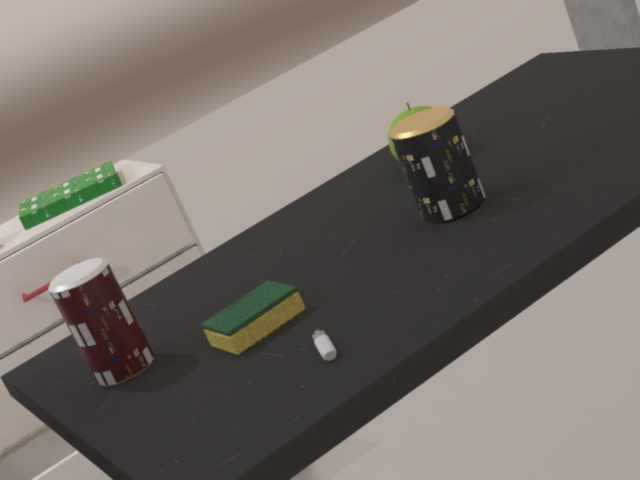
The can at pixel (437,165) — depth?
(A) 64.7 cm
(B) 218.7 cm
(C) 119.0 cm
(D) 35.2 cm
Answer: C
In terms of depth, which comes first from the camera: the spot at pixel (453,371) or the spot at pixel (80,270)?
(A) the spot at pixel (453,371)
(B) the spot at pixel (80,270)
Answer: B
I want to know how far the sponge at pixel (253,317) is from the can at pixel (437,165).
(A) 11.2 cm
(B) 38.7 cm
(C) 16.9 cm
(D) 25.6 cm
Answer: D
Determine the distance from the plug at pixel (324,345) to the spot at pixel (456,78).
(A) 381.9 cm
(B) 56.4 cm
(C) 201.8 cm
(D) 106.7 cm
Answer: A
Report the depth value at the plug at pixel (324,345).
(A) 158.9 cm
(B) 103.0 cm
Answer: B
